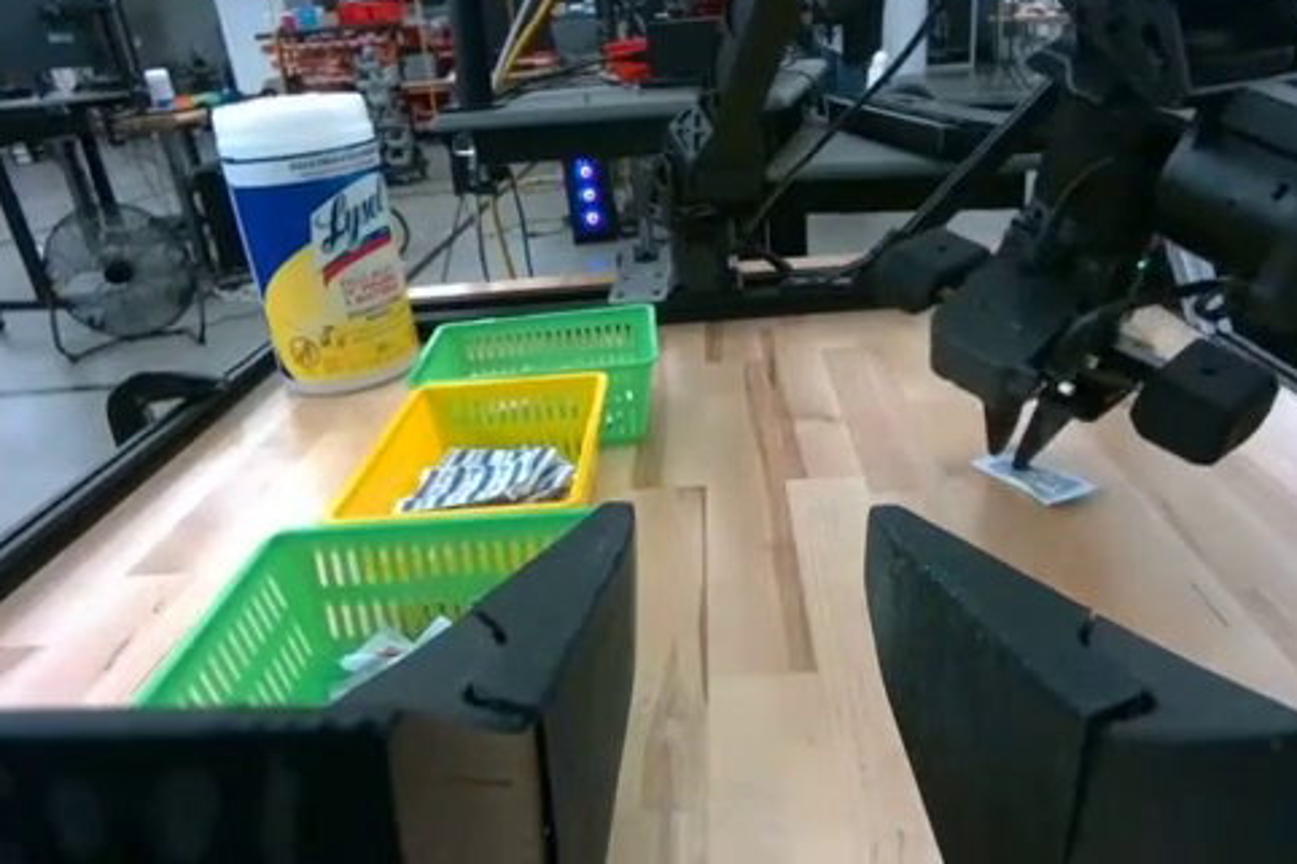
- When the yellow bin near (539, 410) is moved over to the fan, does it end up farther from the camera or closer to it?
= farther
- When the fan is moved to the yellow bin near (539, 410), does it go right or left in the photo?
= right
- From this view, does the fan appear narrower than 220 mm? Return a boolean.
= False
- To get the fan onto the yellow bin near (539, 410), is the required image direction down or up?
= down
